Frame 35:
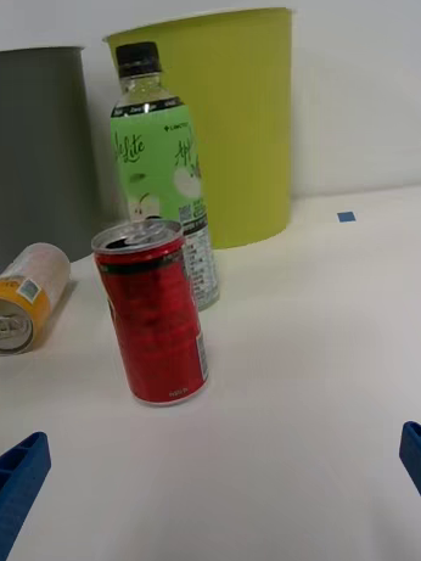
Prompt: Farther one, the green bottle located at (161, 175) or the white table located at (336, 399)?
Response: the green bottle

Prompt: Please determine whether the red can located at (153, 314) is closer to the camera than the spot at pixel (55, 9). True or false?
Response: true

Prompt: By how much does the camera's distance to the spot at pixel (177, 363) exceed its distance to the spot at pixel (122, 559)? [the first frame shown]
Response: approximately 7.8 centimetres

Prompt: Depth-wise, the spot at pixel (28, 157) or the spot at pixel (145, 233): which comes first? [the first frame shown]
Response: the spot at pixel (145, 233)

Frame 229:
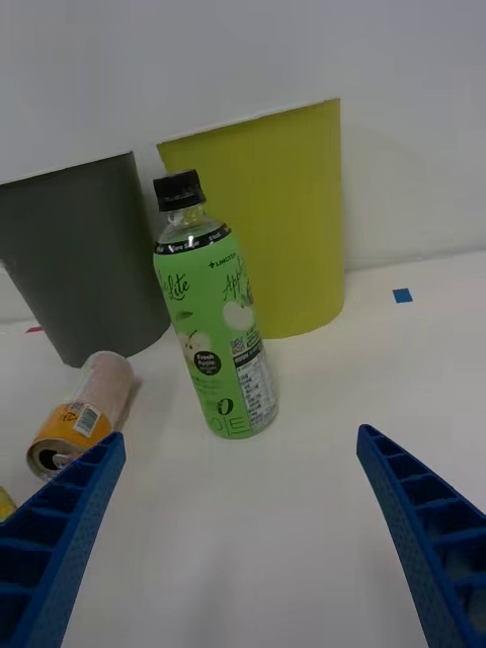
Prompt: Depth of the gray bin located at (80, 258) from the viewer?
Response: approximately 42.4 centimetres

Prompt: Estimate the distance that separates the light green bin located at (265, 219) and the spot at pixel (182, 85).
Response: approximately 24.0 centimetres

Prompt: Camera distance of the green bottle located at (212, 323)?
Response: approximately 27.3 centimetres

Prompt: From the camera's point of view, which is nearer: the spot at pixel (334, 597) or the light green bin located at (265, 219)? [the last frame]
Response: the spot at pixel (334, 597)

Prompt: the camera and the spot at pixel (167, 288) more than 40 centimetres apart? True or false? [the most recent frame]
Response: false

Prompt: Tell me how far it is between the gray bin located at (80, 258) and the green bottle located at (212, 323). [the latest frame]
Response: approximately 22.5 centimetres

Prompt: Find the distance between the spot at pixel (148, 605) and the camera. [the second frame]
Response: approximately 22.5 centimetres

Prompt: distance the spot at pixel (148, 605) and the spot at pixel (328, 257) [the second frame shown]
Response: approximately 34.5 centimetres

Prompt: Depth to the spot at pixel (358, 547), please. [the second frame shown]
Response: approximately 22.9 centimetres

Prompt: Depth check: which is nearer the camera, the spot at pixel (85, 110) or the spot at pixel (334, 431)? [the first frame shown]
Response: the spot at pixel (334, 431)

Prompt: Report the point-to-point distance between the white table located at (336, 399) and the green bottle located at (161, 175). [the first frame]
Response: approximately 19.9 centimetres

